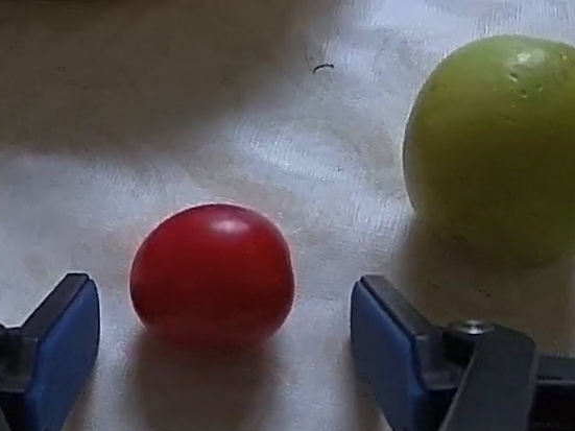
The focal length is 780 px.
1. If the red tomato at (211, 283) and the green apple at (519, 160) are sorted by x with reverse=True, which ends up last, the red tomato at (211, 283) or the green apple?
The red tomato.
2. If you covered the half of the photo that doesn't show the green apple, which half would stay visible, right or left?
Right.
